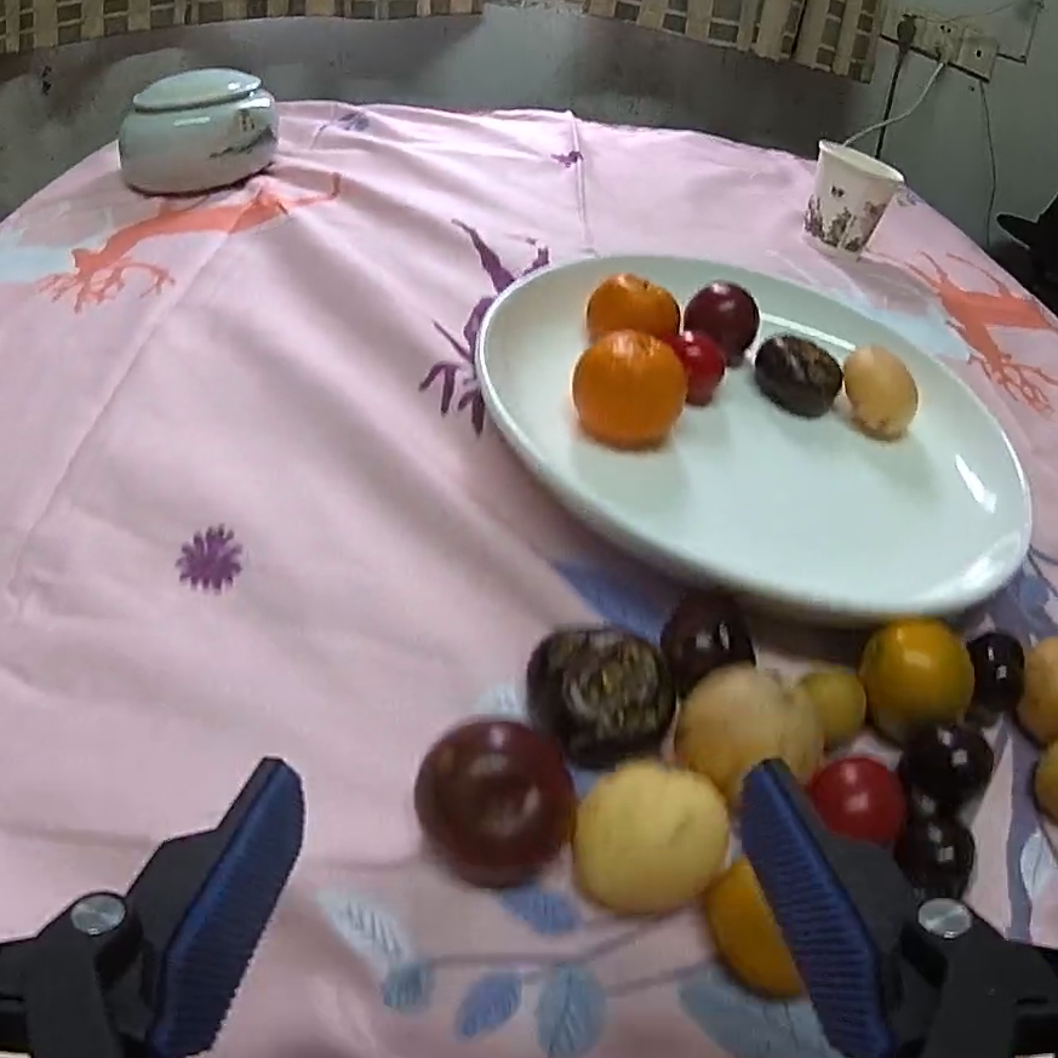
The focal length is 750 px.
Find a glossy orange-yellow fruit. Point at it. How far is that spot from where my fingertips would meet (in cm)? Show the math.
Where the fingertips would meet: at (517, 766), depth ≈ 13.1 cm
Glossy orange-yellow fruit: at (629, 379), depth ≈ 27.8 cm
Ahead = object depth - fingertip depth = 27.8 - 13.1 = 14.7 cm
Right of the fingertips ≈ 4.3 cm
Down from the fingertips ≈ -10.8 cm
Total distance = √(ahead² + right² + down²) = √(14.7² + 4.3² + (-10.8)²) = 18.7 cm
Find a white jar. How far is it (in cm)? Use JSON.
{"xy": [199, 127], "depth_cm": 45.5}
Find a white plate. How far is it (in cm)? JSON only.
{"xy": [824, 521], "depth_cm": 28.4}
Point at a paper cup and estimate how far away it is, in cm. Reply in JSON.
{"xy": [858, 188], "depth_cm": 46.4}
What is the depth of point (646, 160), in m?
0.603
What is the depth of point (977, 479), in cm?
30.2
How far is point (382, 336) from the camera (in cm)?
34.3
